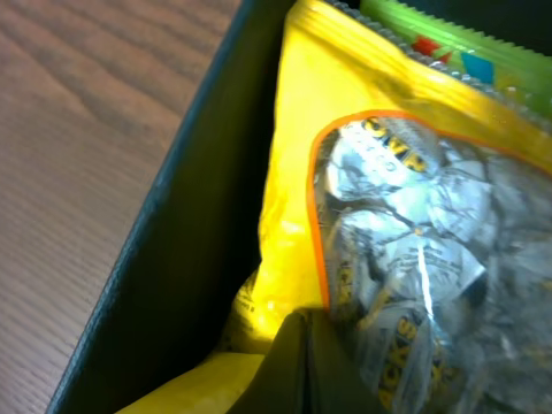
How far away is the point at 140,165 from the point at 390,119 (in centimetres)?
11.0

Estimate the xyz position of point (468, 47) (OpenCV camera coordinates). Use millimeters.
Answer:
(58, -48, 108)

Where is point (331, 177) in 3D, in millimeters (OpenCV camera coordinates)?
(15, -8, 97)

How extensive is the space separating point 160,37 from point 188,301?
119 mm

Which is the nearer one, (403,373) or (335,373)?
(335,373)

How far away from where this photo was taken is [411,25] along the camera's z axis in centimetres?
11.2

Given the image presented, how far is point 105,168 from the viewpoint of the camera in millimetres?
166

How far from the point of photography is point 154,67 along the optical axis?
6.63 inches

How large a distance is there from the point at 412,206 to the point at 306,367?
0.149ft

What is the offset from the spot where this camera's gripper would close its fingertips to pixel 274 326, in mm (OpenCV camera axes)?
(-7, -3, 6)

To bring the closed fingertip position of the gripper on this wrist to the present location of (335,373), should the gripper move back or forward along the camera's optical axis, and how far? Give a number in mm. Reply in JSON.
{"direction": "back", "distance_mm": 33}

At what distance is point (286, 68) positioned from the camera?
0.106m

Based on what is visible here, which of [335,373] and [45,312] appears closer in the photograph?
[335,373]

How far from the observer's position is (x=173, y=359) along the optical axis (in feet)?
0.417

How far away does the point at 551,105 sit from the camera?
101 millimetres

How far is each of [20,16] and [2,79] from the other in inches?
1.31

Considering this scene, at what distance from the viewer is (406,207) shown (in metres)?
0.090

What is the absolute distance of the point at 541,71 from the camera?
0.337 feet

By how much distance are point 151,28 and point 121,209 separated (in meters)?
0.084

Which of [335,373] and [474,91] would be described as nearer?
[335,373]

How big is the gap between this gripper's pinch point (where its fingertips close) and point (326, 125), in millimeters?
57

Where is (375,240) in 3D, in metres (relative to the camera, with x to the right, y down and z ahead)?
(0.025, 0.008, 0.091)

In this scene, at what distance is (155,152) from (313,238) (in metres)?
0.094

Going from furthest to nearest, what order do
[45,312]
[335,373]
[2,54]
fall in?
1. [2,54]
2. [45,312]
3. [335,373]

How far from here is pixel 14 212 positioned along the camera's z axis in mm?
173

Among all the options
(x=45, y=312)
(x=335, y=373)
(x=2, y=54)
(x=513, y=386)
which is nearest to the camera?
(x=335, y=373)

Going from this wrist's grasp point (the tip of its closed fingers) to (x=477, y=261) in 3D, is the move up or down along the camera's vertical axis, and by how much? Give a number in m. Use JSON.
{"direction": "up", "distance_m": 0.021}
